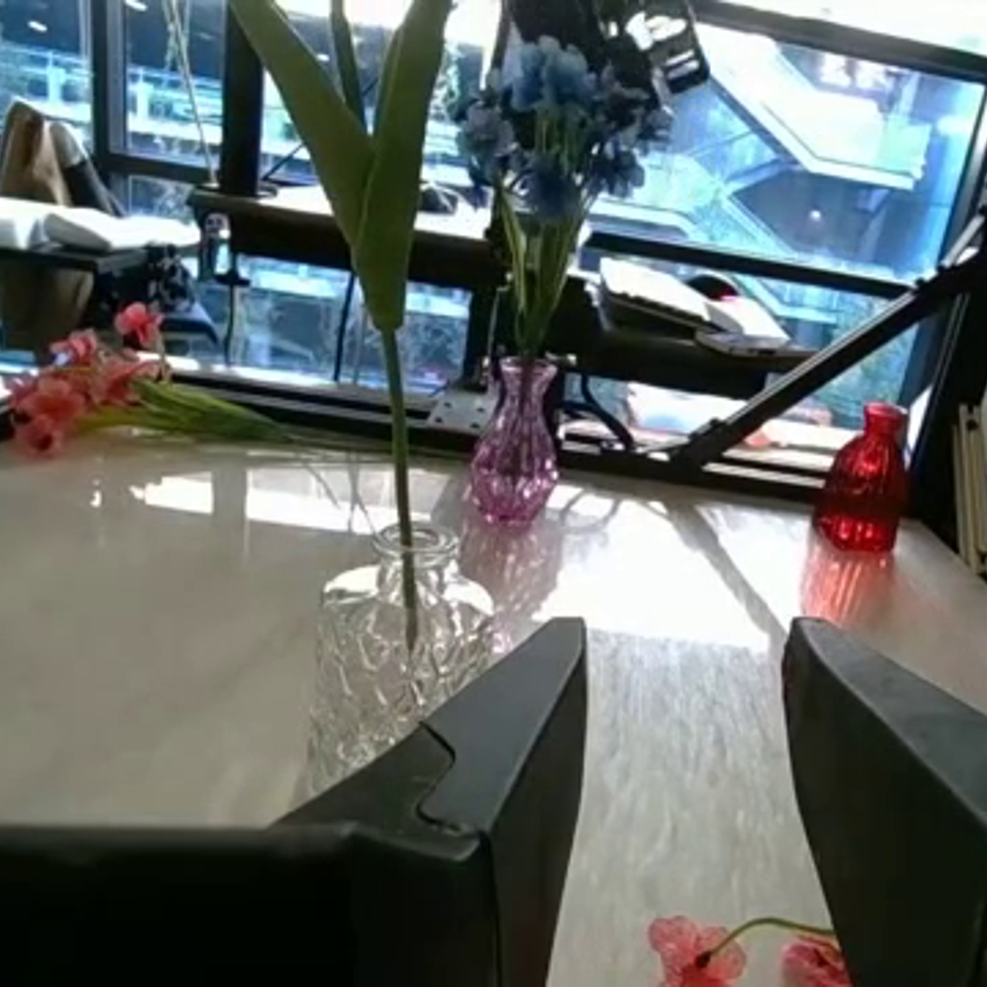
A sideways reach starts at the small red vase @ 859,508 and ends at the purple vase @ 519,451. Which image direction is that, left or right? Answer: Left.
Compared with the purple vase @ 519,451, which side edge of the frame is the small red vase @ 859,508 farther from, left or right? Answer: Left.
